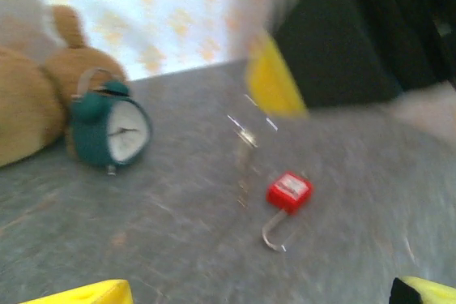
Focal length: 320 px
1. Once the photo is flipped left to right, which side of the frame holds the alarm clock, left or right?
right
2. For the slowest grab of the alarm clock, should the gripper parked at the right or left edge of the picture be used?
right
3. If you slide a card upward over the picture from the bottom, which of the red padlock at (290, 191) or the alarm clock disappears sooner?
the red padlock
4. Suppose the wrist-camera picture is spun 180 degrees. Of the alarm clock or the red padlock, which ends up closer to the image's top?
the red padlock
